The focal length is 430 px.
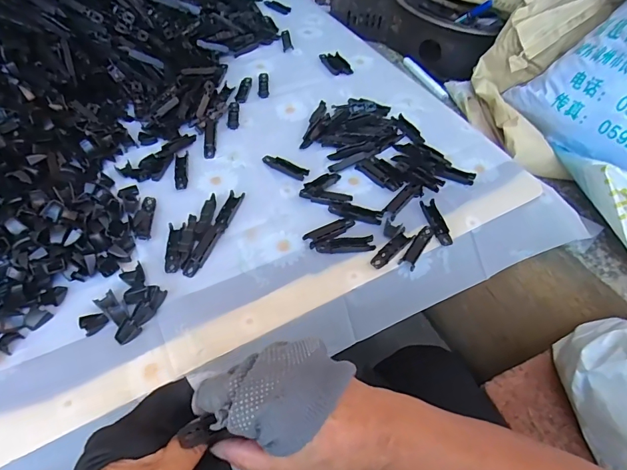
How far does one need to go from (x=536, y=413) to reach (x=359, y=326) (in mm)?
271

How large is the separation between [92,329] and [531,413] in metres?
0.52

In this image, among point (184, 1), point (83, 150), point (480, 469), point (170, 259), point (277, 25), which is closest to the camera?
point (480, 469)

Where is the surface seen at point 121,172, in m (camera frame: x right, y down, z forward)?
(-0.243, -0.080, 0.544)

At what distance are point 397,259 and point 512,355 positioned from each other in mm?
464

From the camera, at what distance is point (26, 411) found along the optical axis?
36.7 cm

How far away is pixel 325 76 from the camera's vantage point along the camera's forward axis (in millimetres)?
700

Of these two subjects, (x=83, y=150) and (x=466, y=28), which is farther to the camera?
(x=466, y=28)

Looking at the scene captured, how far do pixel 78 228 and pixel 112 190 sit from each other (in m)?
0.08

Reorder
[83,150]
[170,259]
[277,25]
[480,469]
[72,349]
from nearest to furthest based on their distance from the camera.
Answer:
[480,469]
[72,349]
[170,259]
[83,150]
[277,25]

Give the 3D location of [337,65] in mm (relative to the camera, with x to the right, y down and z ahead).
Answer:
(40, -281, 713)

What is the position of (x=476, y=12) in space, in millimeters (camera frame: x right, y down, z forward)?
(299, -407, 788)

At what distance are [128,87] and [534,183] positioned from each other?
58.2 cm

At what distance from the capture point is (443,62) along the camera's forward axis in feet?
2.85

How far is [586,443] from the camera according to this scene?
1.646ft

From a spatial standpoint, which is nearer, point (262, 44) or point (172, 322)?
point (172, 322)

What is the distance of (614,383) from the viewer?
468 millimetres

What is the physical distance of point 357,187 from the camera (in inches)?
21.35

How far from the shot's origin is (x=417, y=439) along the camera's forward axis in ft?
0.91

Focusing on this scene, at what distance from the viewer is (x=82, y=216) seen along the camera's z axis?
1.572ft

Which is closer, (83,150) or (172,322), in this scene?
(172,322)

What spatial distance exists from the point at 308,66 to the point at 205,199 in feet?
1.10

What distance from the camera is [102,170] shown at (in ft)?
1.78
